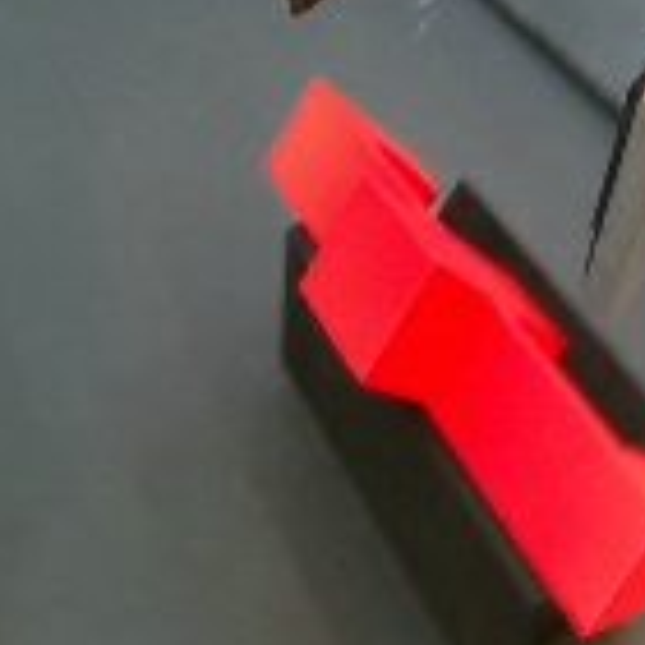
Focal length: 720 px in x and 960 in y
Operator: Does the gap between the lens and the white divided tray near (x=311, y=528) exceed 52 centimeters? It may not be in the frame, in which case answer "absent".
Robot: absent
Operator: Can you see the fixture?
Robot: yes
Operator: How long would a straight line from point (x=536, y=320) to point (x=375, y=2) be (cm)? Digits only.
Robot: 25.0
